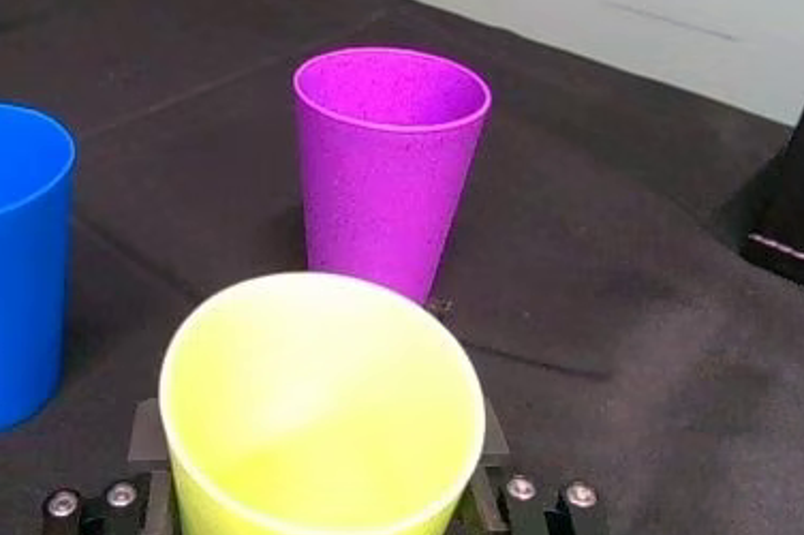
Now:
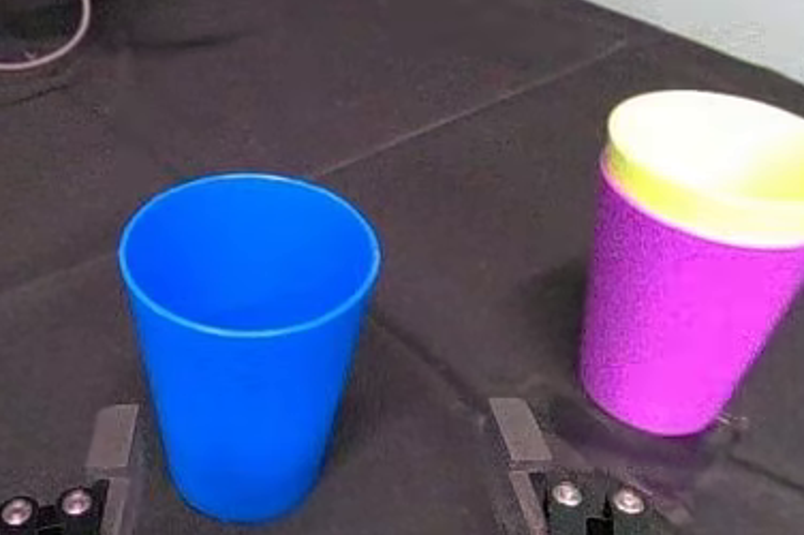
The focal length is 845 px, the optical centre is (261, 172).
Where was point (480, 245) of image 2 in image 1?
[232, 185]
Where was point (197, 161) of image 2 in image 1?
out of view
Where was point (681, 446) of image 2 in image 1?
hidden
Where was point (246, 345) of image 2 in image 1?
out of view
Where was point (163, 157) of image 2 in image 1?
out of view
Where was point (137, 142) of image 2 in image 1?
out of view
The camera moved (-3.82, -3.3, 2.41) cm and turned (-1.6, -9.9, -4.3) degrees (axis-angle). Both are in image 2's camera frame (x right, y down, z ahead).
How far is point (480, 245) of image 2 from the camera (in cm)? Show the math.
Match in image 1: (232, 185)
Lens distortion: small
Without the rotation = (232, 185) rotated by (1.6, 9.9, 4.3) degrees = (379, 165)
Shift in x = 379 − 480 = -101 px
Pixels from centre = 379 − 261 = 118 px
Depth = (focal length × move right − pixels from centre × move ahead) ÷ shift = (845 × (-3.82) − 118 × 2.41) ÷ (-101) = (-3227.9 − 284.38) ÷ (-101) = -3512.28 ÷ (-101) = 34.8 cm
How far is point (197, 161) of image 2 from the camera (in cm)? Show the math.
Match in image 1: out of view, so can't triangulate
Depth by eye ≈ 39.3 cm
